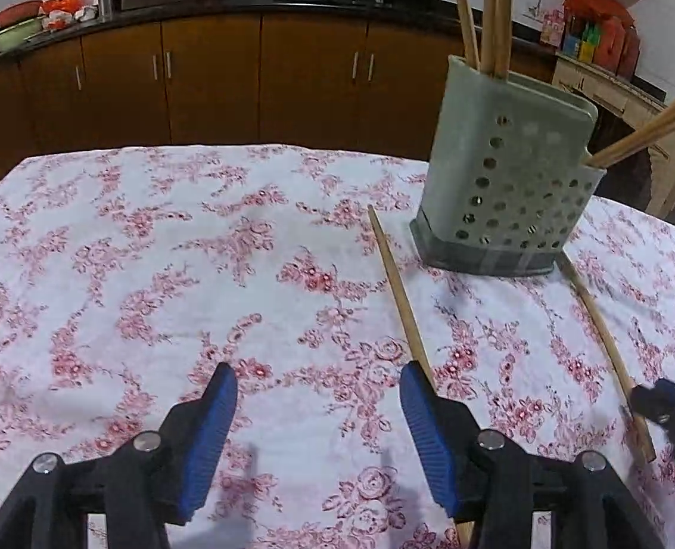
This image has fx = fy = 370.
Check whether the distance from the camera to pixel (x=111, y=276) exceeds 40 centimetres.
no

Along the viewing direction, how far away is pixel (x=403, y=442) in cm?
16.8 centimetres

Let me know the depth of pixel (x=291, y=19). (in cm)
106.1 centimetres

Find the distance between pixel (x=348, y=304) and the camera. (in cm)
23.1 centimetres

What's the camera's distance to pixel (x=584, y=185) in cm?
21.7 centimetres

Which would the camera see as farther away: pixel (x=417, y=418) or pixel (x=279, y=102)?
pixel (x=279, y=102)

Please estimate how far pixel (x=403, y=442) lies from pixel (x=111, y=276). (in cm)
21.6 centimetres

